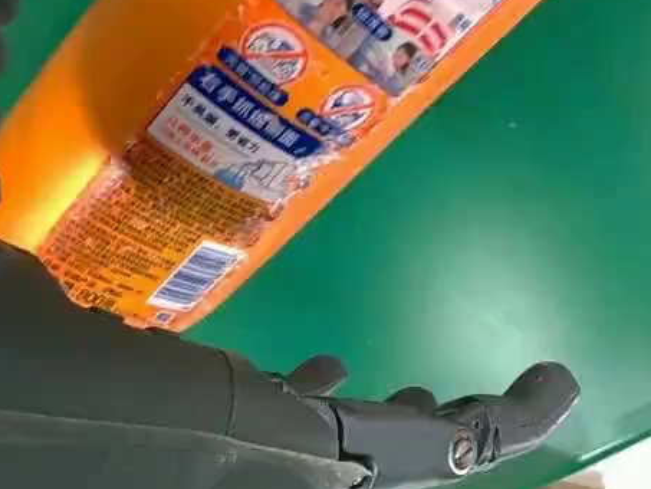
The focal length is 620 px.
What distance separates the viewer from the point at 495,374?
0.434 metres

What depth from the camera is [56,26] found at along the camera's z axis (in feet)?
0.612

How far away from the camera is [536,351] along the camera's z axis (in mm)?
416

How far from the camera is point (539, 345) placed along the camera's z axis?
41.1 cm

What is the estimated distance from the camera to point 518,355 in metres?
0.415
